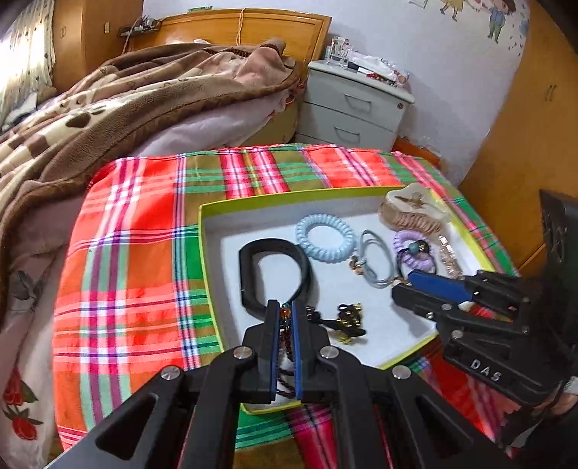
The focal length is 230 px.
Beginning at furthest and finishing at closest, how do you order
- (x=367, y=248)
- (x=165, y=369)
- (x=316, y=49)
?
(x=316, y=49) → (x=367, y=248) → (x=165, y=369)

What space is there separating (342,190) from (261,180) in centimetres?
9.0

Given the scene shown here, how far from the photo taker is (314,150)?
316mm

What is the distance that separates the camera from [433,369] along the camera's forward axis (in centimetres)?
13.9

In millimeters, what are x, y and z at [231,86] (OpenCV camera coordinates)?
(-142, -372, 488)

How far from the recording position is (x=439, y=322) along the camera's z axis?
4.65 inches

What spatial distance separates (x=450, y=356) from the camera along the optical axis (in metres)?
0.091

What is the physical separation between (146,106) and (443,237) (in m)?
0.541

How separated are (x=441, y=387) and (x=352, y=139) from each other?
2.870ft

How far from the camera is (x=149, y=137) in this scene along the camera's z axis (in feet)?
1.110

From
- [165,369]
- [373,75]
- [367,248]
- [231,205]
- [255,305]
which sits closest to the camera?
[165,369]

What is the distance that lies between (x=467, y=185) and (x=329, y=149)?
128.7 centimetres

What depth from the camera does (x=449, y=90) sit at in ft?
2.817

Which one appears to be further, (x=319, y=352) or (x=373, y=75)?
(x=373, y=75)

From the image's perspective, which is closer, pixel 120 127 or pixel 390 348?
pixel 390 348

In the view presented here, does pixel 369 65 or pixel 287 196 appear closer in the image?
pixel 287 196

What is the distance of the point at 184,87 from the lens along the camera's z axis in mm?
411

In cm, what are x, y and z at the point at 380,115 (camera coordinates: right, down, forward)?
(33.9, -44.6, 74.1)

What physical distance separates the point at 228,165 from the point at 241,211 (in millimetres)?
103

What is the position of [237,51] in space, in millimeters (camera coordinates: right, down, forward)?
(-214, -785, 752)

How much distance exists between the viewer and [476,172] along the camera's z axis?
99.6 centimetres

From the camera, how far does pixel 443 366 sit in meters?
0.141
